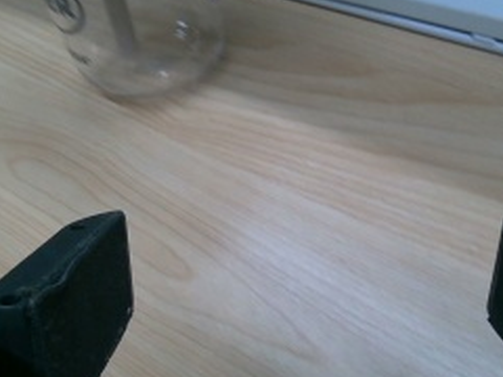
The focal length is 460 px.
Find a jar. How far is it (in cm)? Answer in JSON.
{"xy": [145, 24], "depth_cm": 18.0}
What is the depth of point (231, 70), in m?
0.22
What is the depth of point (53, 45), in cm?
25.0
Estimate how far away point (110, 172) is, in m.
0.18
